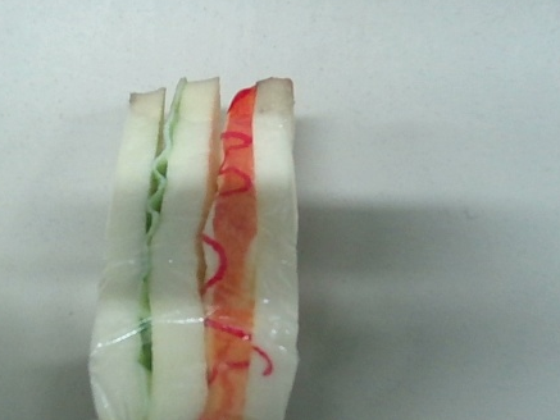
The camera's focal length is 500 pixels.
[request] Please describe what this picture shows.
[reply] The picture shows a sandwich in clear wrapping, with green and orange-red fillings between pale slices of bread, against a plain surface.
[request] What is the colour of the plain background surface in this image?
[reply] Light grey
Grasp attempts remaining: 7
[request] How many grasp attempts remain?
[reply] There are 7 grasp attempts remaining.
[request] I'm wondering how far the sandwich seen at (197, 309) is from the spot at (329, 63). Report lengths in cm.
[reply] 12.7
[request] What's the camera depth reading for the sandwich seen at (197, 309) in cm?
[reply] 11.5
